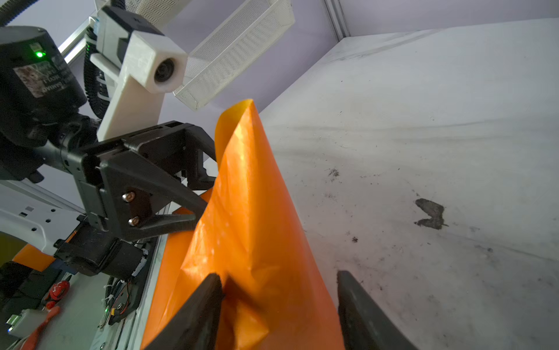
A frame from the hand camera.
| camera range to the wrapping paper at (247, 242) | 79 mm |
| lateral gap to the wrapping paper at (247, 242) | 12 mm left |
